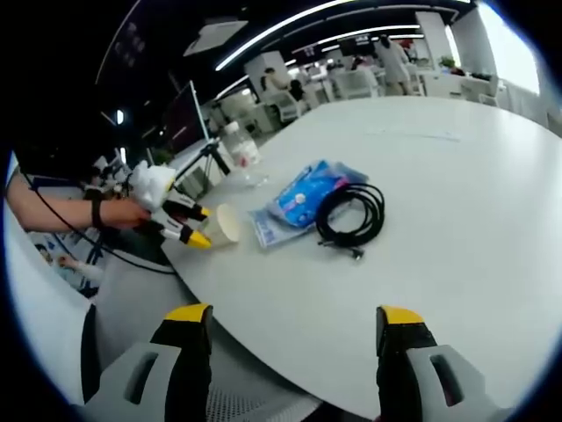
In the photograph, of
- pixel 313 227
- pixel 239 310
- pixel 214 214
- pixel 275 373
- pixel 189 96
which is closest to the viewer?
pixel 275 373

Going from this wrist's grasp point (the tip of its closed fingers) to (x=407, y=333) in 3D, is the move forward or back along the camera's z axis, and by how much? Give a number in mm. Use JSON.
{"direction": "back", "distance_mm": 69}

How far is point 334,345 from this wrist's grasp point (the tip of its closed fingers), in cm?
8.7

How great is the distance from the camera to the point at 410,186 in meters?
0.27

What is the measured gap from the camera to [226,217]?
33.0 centimetres

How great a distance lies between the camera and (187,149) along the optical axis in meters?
0.64

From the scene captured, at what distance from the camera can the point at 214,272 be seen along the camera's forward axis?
30.7cm

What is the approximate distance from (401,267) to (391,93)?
2.99 metres

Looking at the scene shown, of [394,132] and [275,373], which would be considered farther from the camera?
[394,132]

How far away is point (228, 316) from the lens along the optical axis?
0.748ft

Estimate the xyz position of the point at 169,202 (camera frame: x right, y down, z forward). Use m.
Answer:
(-0.240, -0.034, 0.315)

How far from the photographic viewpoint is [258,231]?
1.000ft

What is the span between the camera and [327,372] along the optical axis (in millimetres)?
136

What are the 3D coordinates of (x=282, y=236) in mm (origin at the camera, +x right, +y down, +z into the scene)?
(-12, 26, 291)

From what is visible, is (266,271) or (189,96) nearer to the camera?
(266,271)

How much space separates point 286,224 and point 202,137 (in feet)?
1.55

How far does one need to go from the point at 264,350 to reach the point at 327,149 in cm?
48.0

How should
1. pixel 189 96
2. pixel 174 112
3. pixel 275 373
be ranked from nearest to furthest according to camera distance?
pixel 275 373
pixel 189 96
pixel 174 112

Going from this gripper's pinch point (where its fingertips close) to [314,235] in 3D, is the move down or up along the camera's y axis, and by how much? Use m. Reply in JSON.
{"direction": "up", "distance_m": 0.032}

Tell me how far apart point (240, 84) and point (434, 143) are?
4.98 m

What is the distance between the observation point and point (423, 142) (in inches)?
13.39

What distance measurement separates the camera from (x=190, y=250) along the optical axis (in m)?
0.39

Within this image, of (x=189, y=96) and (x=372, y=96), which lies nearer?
(x=189, y=96)

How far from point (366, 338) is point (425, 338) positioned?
121mm

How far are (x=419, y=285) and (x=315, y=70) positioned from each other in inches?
152.99

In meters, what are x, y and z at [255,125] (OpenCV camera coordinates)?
(-0.815, -2.199, 3.901)

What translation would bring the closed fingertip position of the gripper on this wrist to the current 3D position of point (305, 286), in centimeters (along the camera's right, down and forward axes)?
(0.8, 2.8, 9.5)
